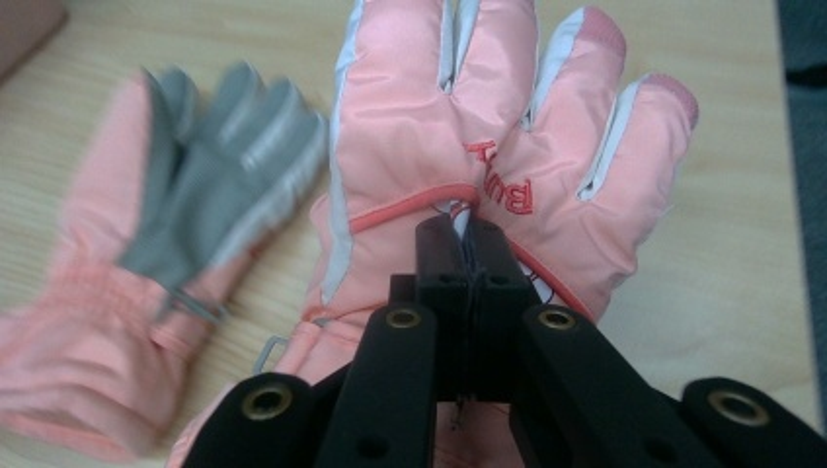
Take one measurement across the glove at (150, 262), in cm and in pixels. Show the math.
Real span ≈ 21.0 cm
Edges: (58, 444), (250, 67)
Span in the image = √((250 − 58)² + (444 − 67)²) = 423 px
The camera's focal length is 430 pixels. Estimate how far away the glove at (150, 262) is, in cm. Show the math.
Depth = focal length × real span ÷ span in the image = 430 × 21.0 ÷ 423 = 21.3 cm
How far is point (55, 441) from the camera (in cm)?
17.0
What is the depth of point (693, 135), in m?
0.243
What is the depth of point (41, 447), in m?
0.189
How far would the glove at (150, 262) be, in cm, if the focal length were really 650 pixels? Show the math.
Depth = focal length × real span ÷ span in the image = 650 × 21.0 ÷ 423 = 32.3 cm
